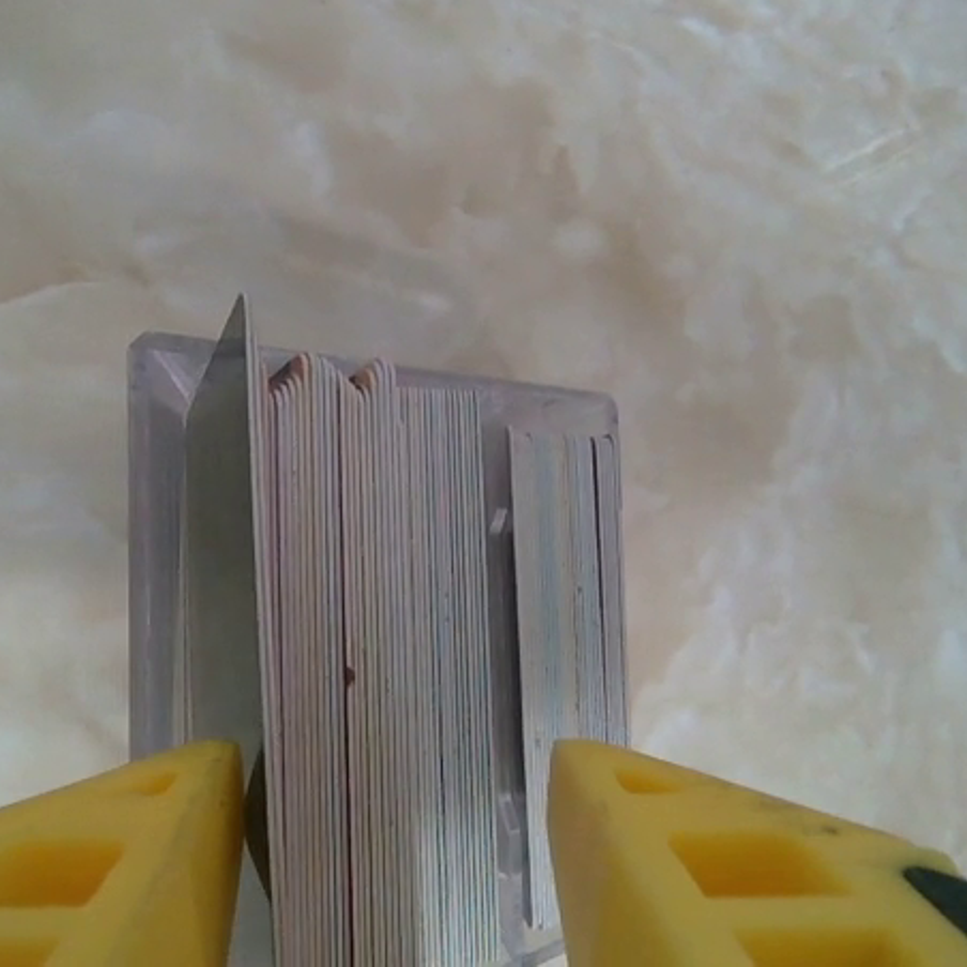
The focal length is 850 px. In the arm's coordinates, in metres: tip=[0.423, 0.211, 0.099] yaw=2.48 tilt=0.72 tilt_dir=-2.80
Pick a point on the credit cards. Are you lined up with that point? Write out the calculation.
Credit cards: pixel (373, 647)
Spot straight below the gripper: (361, 762)
Error right in the picture ~ 0.002 m
Error up in the picture ~ 0.013 m
Picture right, in the arm's axes = (cos(yaw), sin(yaw)) = (cos(2.48), sin(2.48)) = (-0.789, 0.614)
Picture up, in the arm's axes = (-sin(yaw), cos(yaw)) = (-0.614, -0.789)
Move = error right * picture right + error up * picture up = 0.002 * (-0.789, 0.614) + 0.013 * (-0.614, -0.789) = (-0.010, -0.009) m
New position = tip + move = (0.423, 0.211) + (-0.010, -0.009) = (0.413, 0.202) m
Distance to move = sqrt((-0.010)**2 + (-0.009)**2) = 0.013 m
Lined up (within 0.02 m)? 0.013 < 0.02, so yes
